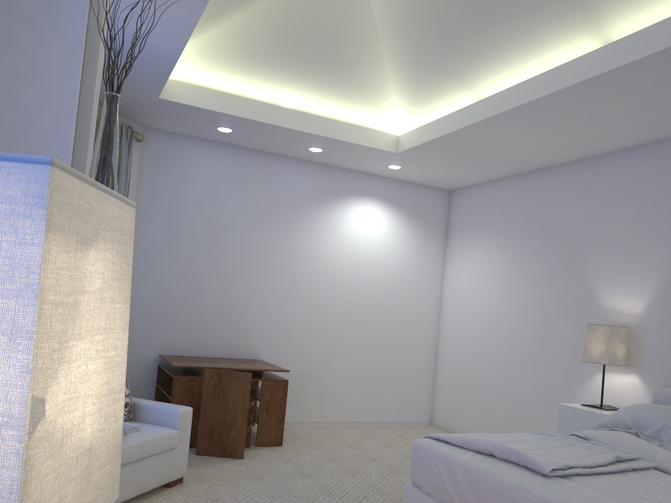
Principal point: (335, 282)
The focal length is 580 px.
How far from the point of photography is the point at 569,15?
10.5 feet

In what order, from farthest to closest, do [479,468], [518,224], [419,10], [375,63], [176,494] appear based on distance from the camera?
[518,224], [375,63], [419,10], [176,494], [479,468]

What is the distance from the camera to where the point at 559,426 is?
4072mm

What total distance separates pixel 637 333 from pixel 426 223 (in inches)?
100

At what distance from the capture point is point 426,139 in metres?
4.58

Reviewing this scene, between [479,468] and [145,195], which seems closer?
[479,468]

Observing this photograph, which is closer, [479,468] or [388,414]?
[479,468]

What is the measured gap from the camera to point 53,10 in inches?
37.1

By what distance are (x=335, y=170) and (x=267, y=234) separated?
94 centimetres

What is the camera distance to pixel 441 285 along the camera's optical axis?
20.3 feet

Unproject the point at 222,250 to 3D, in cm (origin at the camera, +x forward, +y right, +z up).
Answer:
(517, -101, 29)

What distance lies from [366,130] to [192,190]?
5.22ft

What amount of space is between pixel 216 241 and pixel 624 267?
330 centimetres

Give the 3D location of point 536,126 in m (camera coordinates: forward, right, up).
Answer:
(4.00, 1.38, 1.08)

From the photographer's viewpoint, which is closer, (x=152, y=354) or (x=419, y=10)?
(x=419, y=10)

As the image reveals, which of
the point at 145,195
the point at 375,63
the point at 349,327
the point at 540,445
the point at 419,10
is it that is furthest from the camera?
the point at 349,327

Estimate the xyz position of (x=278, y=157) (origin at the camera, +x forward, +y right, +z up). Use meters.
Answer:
(5.40, -0.53, 1.17)

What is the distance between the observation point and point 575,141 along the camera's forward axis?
425cm

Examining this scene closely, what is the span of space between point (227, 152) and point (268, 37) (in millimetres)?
1310

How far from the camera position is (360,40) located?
4262 millimetres

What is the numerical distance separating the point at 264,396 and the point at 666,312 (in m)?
2.93

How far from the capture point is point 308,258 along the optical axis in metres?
5.52

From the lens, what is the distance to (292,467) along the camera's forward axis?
4009mm
